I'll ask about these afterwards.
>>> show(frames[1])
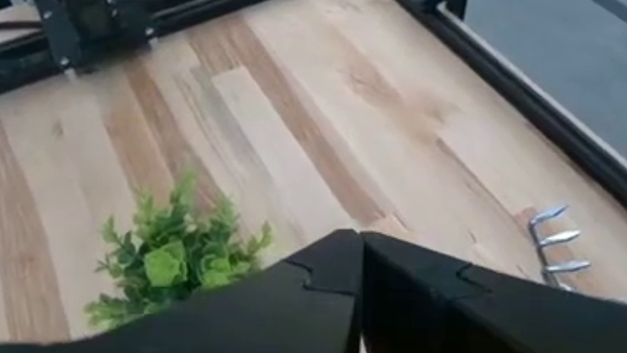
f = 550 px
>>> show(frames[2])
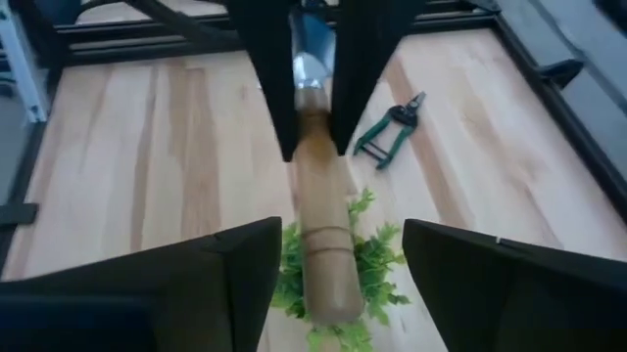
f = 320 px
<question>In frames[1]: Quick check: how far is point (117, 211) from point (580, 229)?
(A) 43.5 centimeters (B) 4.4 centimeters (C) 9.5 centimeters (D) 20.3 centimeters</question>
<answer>(A) 43.5 centimeters</answer>
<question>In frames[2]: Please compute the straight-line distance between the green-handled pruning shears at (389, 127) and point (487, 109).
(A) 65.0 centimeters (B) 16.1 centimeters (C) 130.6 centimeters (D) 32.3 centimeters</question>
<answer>(B) 16.1 centimeters</answer>
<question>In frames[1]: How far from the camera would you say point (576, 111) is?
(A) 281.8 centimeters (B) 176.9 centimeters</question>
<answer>(B) 176.9 centimeters</answer>
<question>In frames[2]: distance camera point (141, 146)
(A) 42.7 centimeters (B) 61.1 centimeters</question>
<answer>(A) 42.7 centimeters</answer>
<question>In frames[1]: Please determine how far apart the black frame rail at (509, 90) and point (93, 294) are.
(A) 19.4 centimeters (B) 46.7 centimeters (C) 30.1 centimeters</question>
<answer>(B) 46.7 centimeters</answer>
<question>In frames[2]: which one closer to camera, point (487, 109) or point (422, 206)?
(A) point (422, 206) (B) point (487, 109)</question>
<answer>(A) point (422, 206)</answer>
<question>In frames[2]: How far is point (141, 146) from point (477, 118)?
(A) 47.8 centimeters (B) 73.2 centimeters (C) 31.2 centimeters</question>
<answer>(A) 47.8 centimeters</answer>
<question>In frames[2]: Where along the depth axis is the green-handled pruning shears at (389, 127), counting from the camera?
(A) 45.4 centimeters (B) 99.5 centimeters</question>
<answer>(A) 45.4 centimeters</answer>
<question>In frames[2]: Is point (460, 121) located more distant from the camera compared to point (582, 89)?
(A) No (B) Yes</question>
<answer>(A) No</answer>
